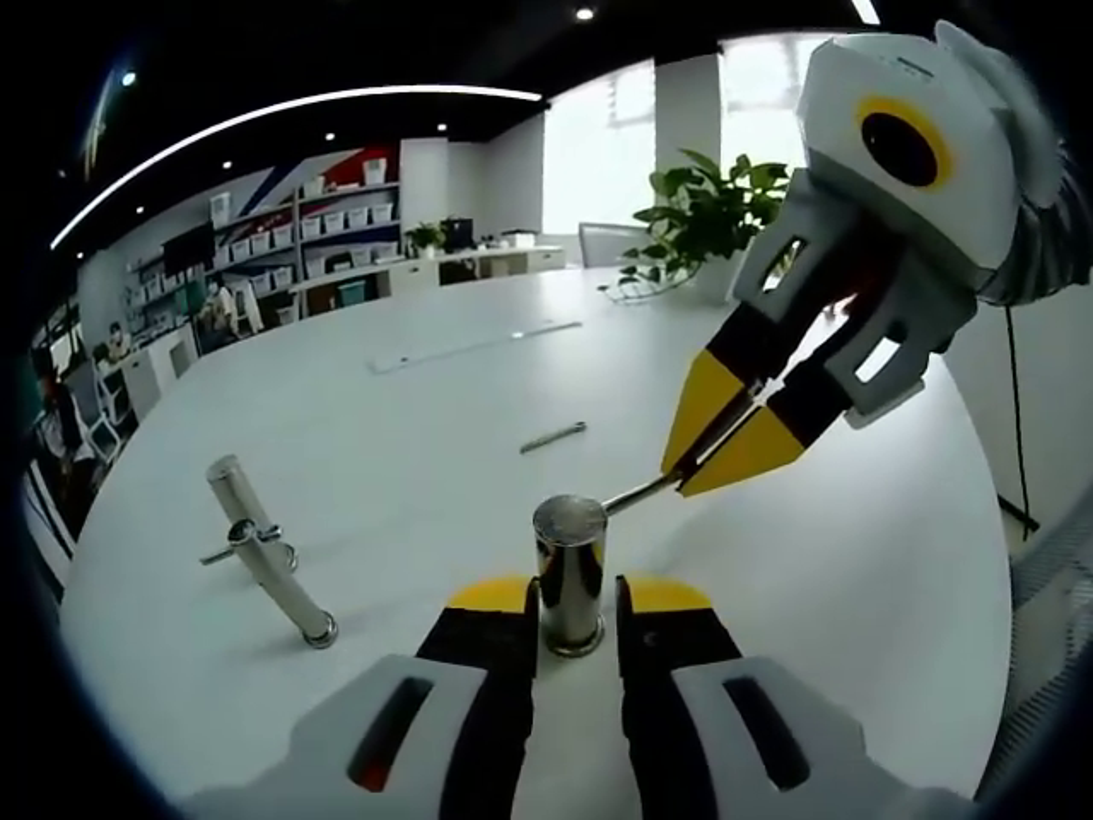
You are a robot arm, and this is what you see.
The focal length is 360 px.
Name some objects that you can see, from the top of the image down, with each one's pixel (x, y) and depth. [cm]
- white storage box: [374, 169], 353.4 cm
- white storage box: [379, 214], 382.7 cm
- green potted plant: [704, 221], 62.9 cm
- white storage box: [333, 222], 345.8 cm
- white storage box: [311, 228], 329.6 cm
- green potted plant: [426, 238], 276.1 cm

